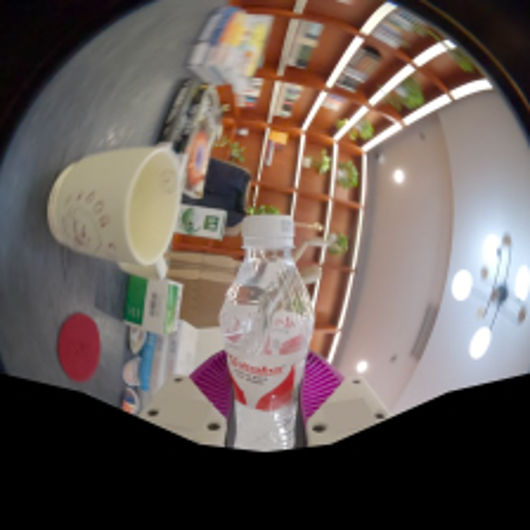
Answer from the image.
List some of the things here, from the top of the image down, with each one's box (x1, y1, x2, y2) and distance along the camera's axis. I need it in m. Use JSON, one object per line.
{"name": "book stack", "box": [159, 78, 222, 199], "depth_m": 0.297}
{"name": "book stack", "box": [274, 83, 303, 118], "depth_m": 1.541}
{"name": "green potted plant", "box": [215, 137, 246, 163], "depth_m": 2.184}
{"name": "cream mug", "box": [47, 144, 185, 277], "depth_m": 0.089}
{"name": "green potted plant", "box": [312, 149, 331, 175], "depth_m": 2.226}
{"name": "green potted plant", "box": [336, 161, 357, 189], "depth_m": 2.218}
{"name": "green white box", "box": [175, 203, 227, 239], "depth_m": 0.351}
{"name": "green potted plant", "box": [329, 232, 348, 256], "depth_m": 2.330}
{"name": "green white box", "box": [125, 274, 182, 336], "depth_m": 0.268}

